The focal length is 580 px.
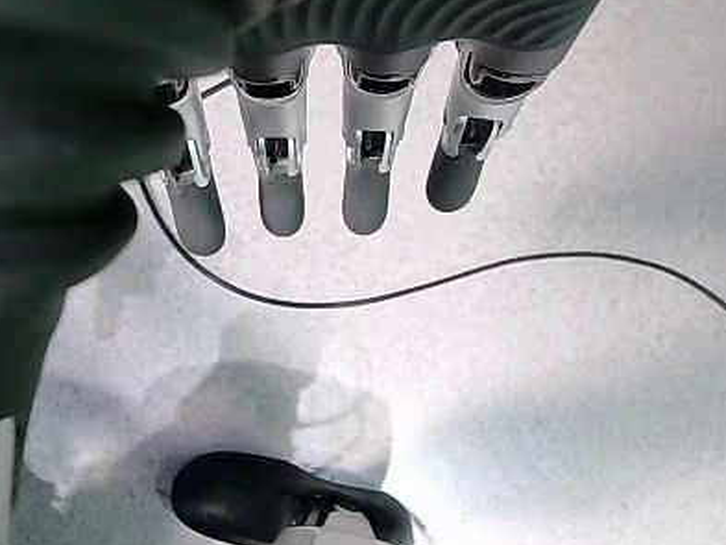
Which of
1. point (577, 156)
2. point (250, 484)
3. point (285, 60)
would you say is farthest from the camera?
point (577, 156)

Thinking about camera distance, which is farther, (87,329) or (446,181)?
(87,329)

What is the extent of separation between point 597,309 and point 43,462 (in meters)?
0.506

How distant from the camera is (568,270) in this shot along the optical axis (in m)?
0.556

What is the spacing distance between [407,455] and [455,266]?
0.582ft

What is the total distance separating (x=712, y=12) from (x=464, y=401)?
418 mm

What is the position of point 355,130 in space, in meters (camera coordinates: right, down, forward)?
(-0.003, -0.040, 0.178)

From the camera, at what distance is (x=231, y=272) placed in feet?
1.731

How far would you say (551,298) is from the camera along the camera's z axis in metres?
0.552

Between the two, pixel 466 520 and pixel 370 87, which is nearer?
pixel 370 87

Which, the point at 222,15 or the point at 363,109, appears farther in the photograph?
the point at 363,109

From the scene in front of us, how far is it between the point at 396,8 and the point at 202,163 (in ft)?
0.213

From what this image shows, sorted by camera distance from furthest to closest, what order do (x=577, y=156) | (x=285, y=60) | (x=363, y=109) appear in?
(x=577, y=156), (x=363, y=109), (x=285, y=60)

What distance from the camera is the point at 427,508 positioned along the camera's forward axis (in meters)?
0.508

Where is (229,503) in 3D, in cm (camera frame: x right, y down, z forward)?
(-10.5, 18.2, 43.5)

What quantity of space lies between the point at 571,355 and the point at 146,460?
39.1cm

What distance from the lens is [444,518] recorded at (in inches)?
20.01

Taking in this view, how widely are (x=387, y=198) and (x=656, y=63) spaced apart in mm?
486

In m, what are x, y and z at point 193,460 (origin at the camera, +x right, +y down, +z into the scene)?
(-0.142, 0.156, 0.463)

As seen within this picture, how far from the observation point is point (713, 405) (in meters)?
0.546

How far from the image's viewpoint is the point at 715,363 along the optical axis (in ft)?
1.814

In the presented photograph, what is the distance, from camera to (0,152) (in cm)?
4.0

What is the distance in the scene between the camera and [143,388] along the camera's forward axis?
497mm
